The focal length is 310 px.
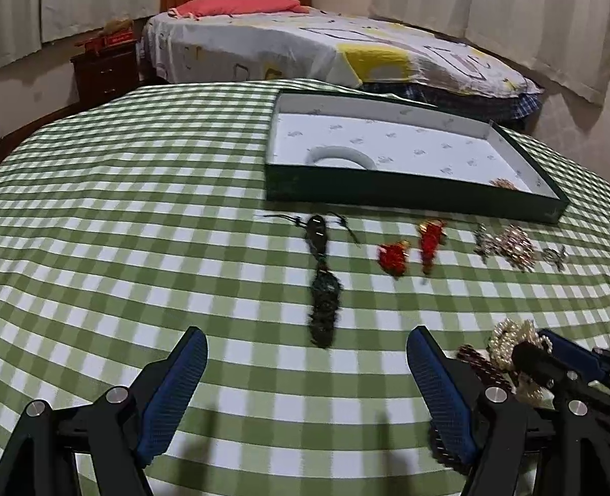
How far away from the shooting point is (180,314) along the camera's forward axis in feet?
0.572

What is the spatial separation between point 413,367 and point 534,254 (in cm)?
21.8

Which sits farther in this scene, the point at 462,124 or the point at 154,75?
the point at 154,75

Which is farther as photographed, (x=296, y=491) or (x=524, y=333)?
(x=524, y=333)

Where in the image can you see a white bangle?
(342, 153)

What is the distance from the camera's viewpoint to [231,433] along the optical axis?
0.423 feet

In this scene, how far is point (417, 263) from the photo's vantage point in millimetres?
218

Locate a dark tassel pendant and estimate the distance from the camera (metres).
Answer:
(323, 278), 0.198 metres

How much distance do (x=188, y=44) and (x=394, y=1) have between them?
1.450 metres

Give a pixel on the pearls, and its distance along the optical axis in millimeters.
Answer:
(511, 332), 167 millimeters

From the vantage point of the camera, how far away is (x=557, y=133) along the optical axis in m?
1.219

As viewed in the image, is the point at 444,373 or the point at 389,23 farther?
the point at 389,23

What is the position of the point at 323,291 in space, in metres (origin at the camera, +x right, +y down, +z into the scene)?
(0.011, 0.026, 0.189)

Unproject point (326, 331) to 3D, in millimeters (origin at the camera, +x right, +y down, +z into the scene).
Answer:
(12, 46, 169)

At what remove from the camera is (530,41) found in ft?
3.366

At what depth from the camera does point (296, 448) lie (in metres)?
0.126

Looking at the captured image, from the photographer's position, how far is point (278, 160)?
11.81 inches

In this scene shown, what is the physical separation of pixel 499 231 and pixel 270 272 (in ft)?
0.704

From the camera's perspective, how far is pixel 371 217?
251 mm

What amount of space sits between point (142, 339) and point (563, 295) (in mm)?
325
